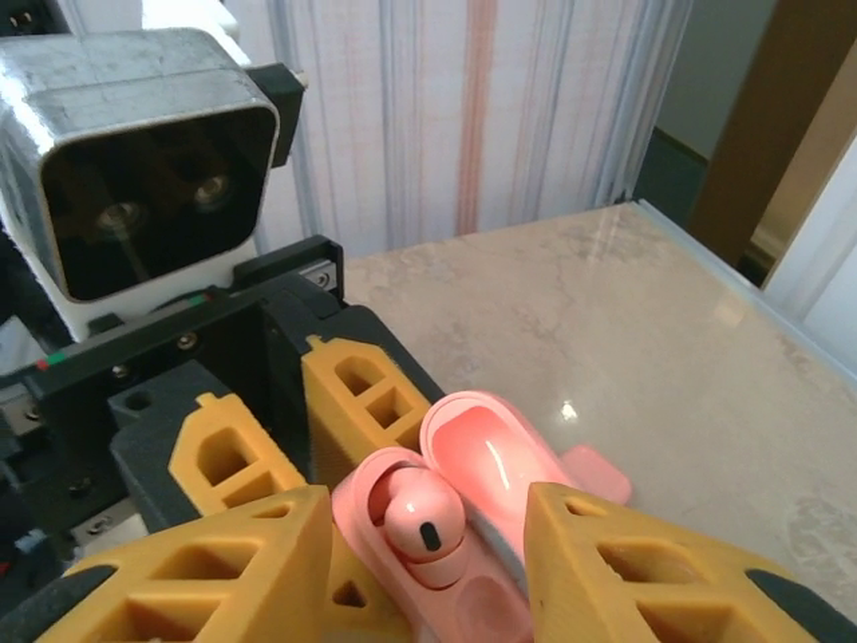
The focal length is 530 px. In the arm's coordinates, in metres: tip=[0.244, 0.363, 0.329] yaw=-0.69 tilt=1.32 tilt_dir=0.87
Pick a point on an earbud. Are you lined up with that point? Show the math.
Earbud: pixel (423, 523)
Going straight down, the gripper lands at: (428, 518)
Offset right in the image ≈ -0.001 m
Offset up in the image ≈ -0.001 m
Image right, in the arm's axes = (cos(yaw), sin(yaw)) = (cos(-0.69), sin(-0.69)) = (0.771, -0.637)
Image up, in the arm's axes = (-sin(yaw), cos(yaw)) = (0.637, 0.771)
Move = offset right × image right + offset up × image up = -0.001 × (0.771, -0.637) + (-0.001) × (0.637, 0.771) = (-0.001, 0.000) m
New position = tip + move = (0.244, 0.363) + (-0.001, 0.000) = (0.243, 0.363) m
Length of the move = √((-0.001)² + 0.000²) = 0.001 m
Lined up (within 0.02 m)? 0.001 < 0.02, so yes
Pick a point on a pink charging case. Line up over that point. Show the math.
Pink charging case: pixel (480, 608)
Going straight down, the gripper lands at: (428, 518)
Offset right in the image ≈ 0.011 m
Offset up in the image ≈ -0.009 m
Image right, in the arm's axes = (cos(yaw), sin(yaw)) = (cos(-0.69), sin(-0.69)) = (0.771, -0.637)
Image up, in the arm's axes = (-sin(yaw), cos(yaw)) = (0.637, 0.771)
Move = offset right × image right + offset up × image up = 0.011 × (0.771, -0.637) + (-0.009) × (0.637, 0.771) = (0.003, -0.014) m
New position = tip + move = (0.244, 0.363) + (0.003, -0.014) = (0.247, 0.349) m
Length of the move = √(0.003² + (-0.014)²) = 0.014 m
Lined up before the move (within 0.02 m)? 0.014 < 0.02, so yes
